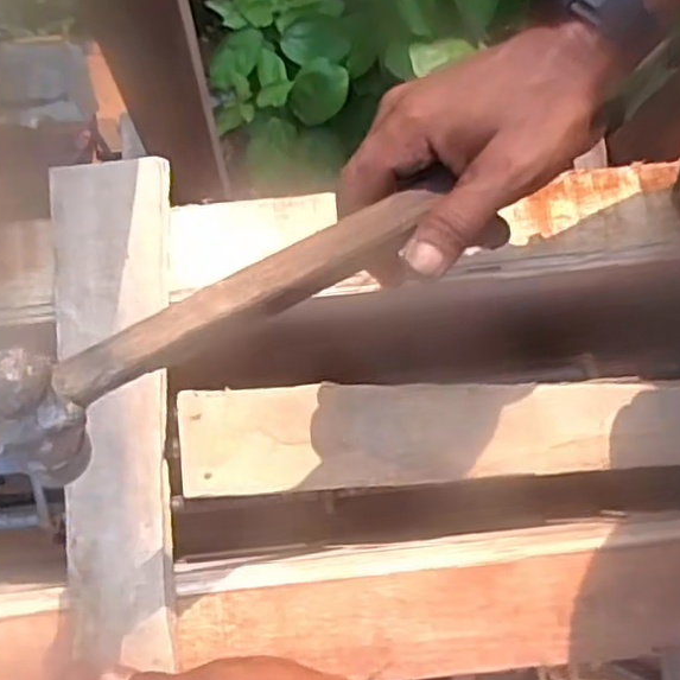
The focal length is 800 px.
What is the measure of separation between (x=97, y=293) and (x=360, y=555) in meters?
0.211

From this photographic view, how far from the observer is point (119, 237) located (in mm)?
455

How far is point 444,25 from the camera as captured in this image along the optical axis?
54.01 inches

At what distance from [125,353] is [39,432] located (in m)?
0.044

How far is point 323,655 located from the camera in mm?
444

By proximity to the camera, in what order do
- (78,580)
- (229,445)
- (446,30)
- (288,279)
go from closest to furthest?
1. (288,279)
2. (78,580)
3. (229,445)
4. (446,30)

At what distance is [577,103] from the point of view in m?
0.351

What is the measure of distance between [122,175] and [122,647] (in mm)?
261

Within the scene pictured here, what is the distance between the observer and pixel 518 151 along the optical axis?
0.345 m

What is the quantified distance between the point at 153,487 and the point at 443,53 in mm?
965

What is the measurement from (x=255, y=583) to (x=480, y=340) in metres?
0.336

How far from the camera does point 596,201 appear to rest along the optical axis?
49.8 cm

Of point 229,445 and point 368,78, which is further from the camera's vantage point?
point 368,78

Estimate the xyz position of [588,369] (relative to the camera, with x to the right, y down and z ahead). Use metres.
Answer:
(0.162, 0.019, 0.539)

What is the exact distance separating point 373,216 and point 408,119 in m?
0.045

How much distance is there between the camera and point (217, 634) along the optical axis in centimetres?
44.2

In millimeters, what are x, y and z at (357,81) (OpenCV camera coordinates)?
(33, -486, 1488)

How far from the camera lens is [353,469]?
1.596 feet

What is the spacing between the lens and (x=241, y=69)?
4.565 feet

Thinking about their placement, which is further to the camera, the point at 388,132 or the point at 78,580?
the point at 78,580

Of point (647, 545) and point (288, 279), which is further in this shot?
point (647, 545)

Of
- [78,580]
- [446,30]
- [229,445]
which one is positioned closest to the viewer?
[78,580]

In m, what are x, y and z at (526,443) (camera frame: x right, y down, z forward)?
(0.111, 0.061, 0.493)
